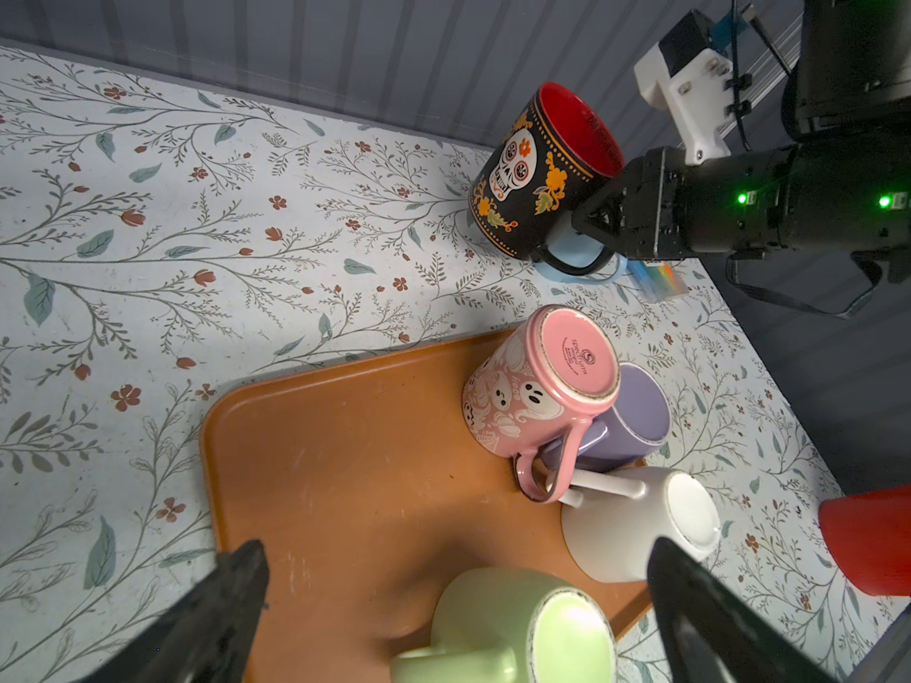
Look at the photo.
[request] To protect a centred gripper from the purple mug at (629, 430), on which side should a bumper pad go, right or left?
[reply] right
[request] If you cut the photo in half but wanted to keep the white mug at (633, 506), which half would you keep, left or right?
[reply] right
